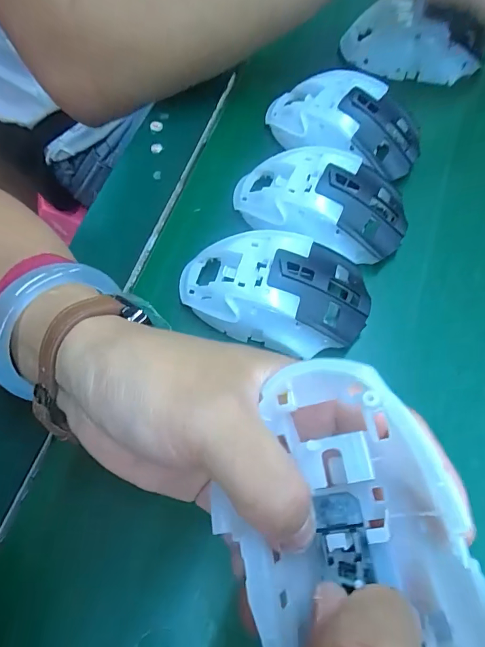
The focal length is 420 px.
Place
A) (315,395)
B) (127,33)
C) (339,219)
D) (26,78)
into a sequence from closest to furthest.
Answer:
(315,395) < (339,219) < (127,33) < (26,78)

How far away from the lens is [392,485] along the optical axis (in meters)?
0.13

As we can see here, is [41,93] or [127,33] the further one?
[41,93]

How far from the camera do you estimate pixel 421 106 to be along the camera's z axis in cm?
33.3

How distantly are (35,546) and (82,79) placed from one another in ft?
1.05

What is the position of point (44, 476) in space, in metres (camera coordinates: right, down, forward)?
(-0.115, 0.089, 0.234)

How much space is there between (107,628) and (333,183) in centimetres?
27.9

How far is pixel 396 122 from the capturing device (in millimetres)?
305

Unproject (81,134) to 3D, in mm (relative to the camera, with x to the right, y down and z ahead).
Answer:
(-196, -228, 529)

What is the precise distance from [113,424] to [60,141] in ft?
1.69

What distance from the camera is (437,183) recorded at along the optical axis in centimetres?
30.6

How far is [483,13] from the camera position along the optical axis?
295mm

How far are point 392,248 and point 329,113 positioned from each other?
105 mm

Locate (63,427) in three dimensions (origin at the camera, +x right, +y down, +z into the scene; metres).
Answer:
(-0.072, 0.042, 0.164)

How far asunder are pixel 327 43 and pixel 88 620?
1.384 feet

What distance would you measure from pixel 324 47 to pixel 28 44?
22.1cm

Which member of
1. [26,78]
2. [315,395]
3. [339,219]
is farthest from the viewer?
[26,78]

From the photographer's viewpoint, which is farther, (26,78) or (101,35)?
(26,78)

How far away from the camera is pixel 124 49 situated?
1.008ft

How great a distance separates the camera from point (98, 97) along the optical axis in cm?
33.3

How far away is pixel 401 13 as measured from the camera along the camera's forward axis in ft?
1.12

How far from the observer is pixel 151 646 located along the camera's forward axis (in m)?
0.19
